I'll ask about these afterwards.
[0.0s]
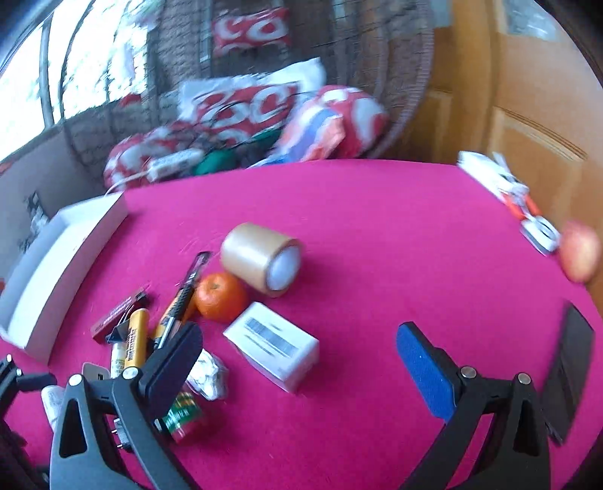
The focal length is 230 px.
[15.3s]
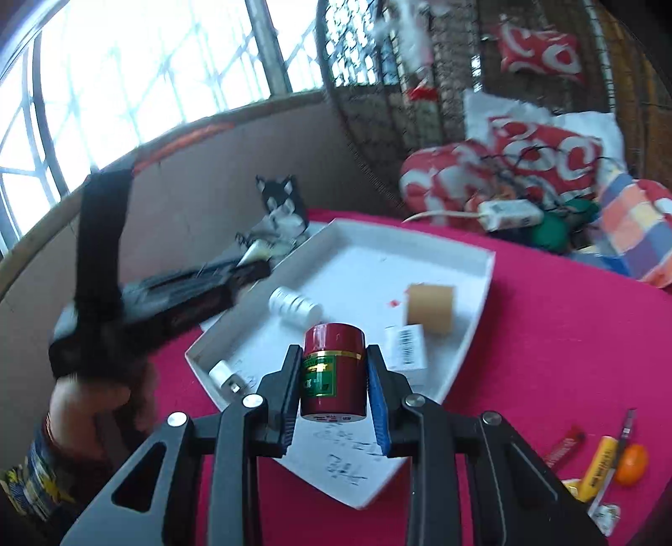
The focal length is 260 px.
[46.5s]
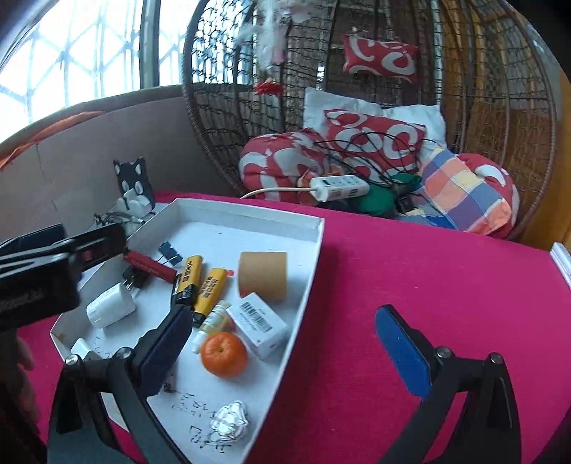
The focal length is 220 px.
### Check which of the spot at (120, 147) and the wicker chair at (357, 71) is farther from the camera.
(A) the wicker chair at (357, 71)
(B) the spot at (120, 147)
(A)

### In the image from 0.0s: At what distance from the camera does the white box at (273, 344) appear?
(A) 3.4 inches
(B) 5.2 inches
(B)

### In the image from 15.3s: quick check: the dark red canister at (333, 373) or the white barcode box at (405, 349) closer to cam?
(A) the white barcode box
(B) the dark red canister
(B)

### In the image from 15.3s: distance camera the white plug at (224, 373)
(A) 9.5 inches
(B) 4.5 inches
(A)

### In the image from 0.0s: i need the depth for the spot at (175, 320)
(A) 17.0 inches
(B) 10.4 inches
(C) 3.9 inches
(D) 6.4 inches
(D)

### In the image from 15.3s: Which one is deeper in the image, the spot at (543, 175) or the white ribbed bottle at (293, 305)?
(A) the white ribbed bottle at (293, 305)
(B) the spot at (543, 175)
(B)

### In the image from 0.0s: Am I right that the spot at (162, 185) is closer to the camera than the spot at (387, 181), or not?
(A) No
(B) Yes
(A)

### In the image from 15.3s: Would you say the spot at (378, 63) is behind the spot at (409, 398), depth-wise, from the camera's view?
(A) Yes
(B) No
(A)

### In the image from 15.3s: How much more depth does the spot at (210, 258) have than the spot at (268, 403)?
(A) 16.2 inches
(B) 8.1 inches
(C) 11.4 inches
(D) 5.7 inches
(A)

